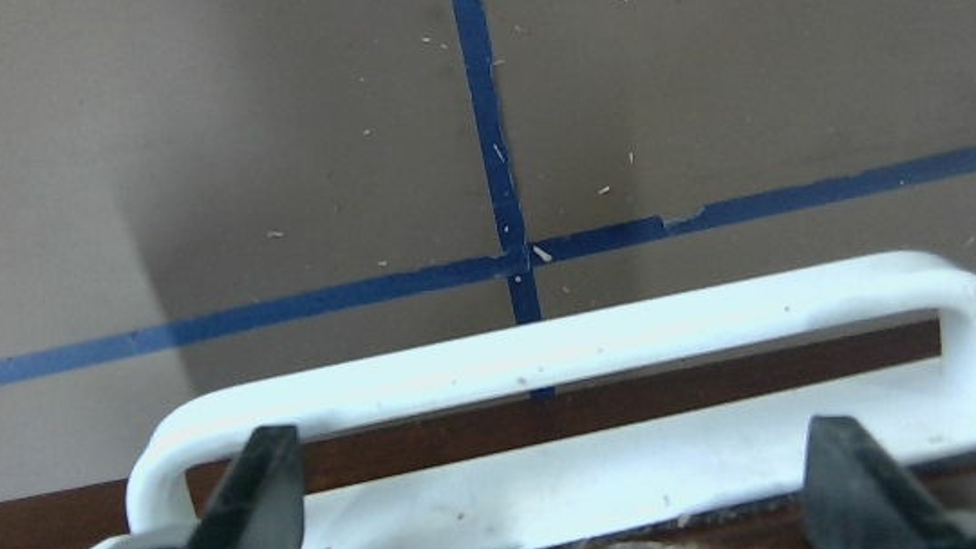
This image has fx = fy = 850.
in gripper frame, up/down to the handle? Tell me briefly. 5 millimeters up in the tool frame.
What is the depth value of the handle? Tell me briefly. Close to 162 millimeters.
The handle is to the right of the end effector, true? No
